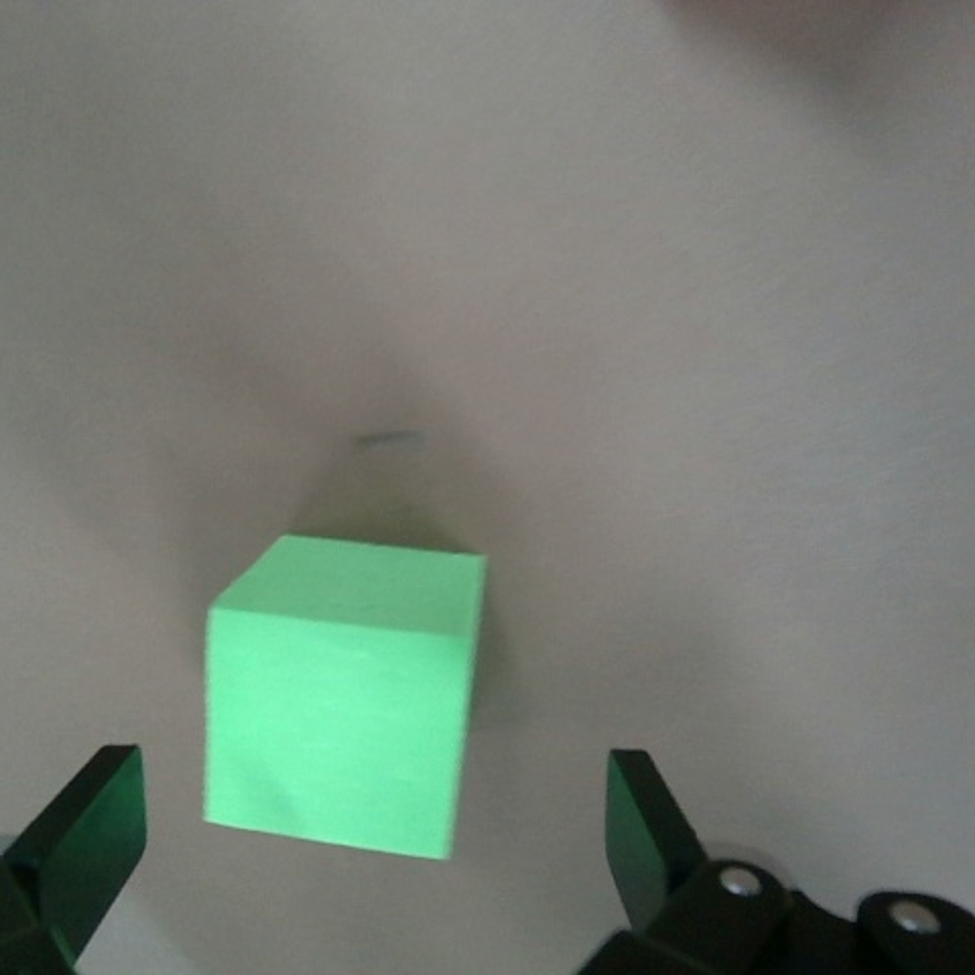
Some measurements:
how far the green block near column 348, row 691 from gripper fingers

24 mm.

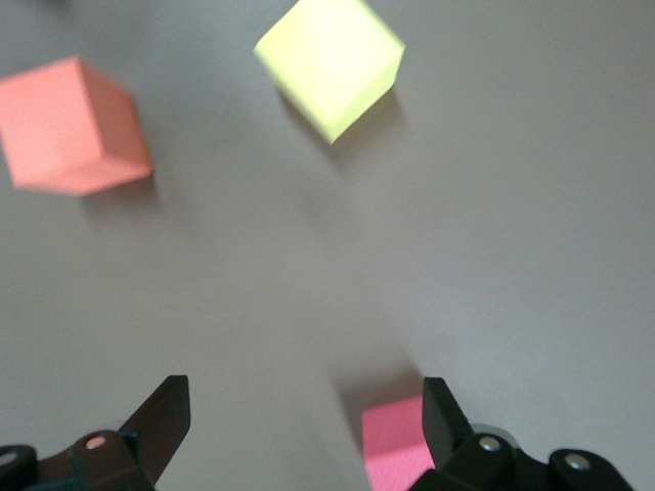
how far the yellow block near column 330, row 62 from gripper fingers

180 mm.

